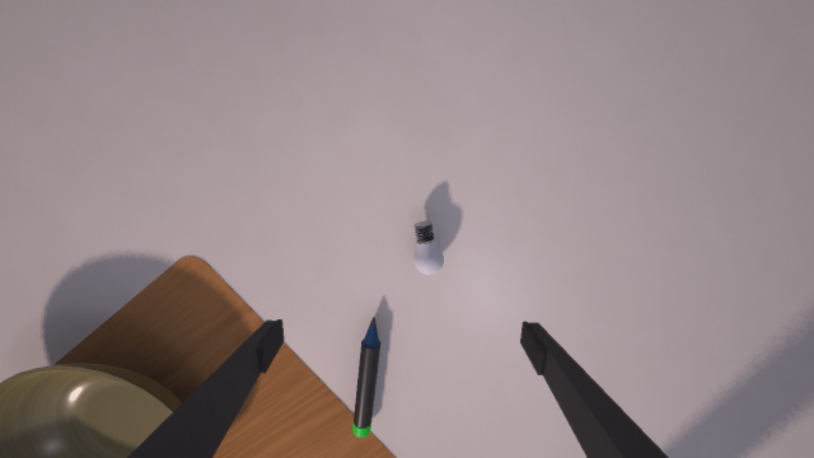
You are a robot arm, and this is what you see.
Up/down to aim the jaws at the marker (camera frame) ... Down.
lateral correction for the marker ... Left.
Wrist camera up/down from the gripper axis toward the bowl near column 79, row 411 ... Down.
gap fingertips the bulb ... 3.6 inches.
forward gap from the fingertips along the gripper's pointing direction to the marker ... 3.7 inches.
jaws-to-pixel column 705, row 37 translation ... Right by 6.8 inches, up by 4.9 inches, forward by 4.1 inches.
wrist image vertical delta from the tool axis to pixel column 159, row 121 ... Up by 3.1 inches.
